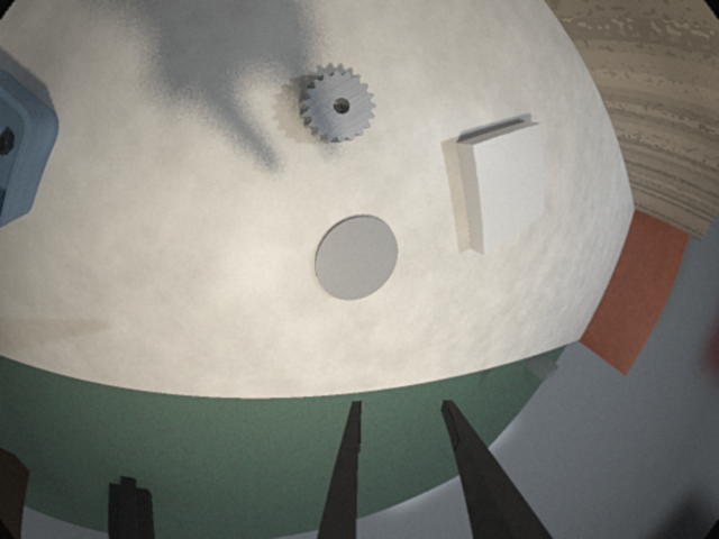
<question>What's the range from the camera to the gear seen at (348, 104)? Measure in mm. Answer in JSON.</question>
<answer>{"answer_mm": 192}</answer>
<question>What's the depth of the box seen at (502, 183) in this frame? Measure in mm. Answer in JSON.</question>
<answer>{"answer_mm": 290}</answer>
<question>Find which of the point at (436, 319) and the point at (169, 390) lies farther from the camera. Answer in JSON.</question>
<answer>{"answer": "point at (436, 319)"}</answer>
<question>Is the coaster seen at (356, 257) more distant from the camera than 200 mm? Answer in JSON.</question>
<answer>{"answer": true}</answer>
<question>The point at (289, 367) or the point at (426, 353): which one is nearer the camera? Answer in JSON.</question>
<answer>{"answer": "point at (289, 367)"}</answer>
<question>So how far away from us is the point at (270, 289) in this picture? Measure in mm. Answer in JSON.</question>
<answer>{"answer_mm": 254}</answer>
